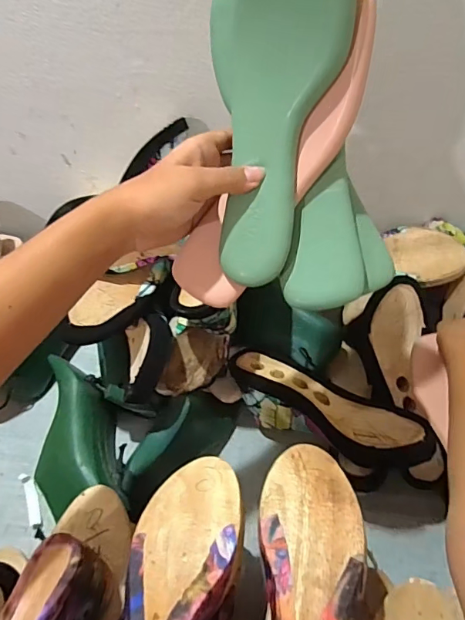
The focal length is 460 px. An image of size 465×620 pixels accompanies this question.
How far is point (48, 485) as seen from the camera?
1.826ft

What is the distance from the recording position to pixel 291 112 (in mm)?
300

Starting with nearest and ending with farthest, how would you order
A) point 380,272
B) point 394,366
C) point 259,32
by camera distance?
point 259,32
point 380,272
point 394,366

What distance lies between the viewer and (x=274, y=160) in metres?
0.312

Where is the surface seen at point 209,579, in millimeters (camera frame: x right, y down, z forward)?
(-16, 186, 335)

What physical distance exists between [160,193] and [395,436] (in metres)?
0.360

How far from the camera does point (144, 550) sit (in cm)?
34.6

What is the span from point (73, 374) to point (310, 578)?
37.4cm

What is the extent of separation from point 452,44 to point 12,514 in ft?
2.362

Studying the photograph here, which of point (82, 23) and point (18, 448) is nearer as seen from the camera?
point (82, 23)

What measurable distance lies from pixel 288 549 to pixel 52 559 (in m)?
0.166

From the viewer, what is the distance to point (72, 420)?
22.34 inches

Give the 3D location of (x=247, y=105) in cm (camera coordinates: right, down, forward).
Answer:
(1.1, -14.0, 30.9)

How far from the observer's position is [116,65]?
508 mm

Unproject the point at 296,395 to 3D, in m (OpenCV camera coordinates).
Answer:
(0.074, 0.098, 0.547)

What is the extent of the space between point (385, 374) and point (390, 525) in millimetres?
173

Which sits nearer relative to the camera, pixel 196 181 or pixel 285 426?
pixel 196 181

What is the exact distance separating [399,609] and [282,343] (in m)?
0.315

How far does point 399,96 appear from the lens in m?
0.526

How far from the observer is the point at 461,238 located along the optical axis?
62.2 centimetres

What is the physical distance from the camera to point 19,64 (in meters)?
0.510

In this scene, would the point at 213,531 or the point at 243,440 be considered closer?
the point at 213,531

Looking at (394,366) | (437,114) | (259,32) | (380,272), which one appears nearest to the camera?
(259,32)
